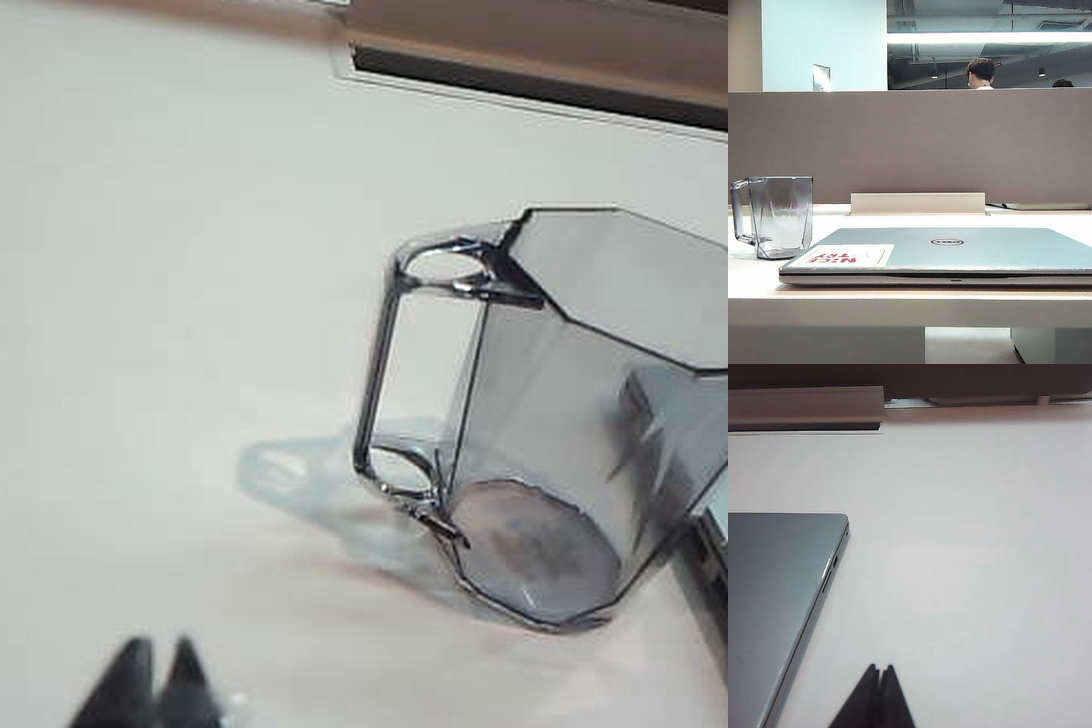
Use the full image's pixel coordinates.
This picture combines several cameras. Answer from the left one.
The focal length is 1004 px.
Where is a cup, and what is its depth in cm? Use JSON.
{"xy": [596, 403], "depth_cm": 25.9}
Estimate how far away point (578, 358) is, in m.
0.25
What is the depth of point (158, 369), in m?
0.36
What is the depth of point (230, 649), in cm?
26.8
